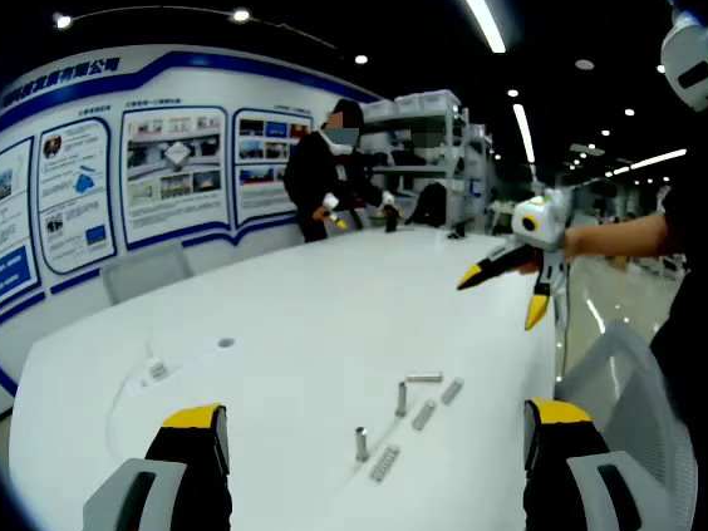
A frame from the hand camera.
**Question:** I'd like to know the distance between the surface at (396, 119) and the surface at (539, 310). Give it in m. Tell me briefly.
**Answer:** The distance from the surface at (396, 119) to the surface at (539, 310) is 2.709 metres.

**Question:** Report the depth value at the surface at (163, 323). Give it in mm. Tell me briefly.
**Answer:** Relative to the camera, the surface at (163, 323) sits at a depth of 582 millimetres.

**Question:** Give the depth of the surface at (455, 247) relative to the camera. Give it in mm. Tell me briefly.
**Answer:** The camera is separated from the surface at (455, 247) by 1258 millimetres.

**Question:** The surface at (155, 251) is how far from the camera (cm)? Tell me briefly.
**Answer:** Seen from the camera, the surface at (155, 251) lies at a depth of 88.2 centimetres.

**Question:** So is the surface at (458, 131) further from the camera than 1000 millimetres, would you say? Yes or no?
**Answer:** yes

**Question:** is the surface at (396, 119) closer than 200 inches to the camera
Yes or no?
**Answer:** yes

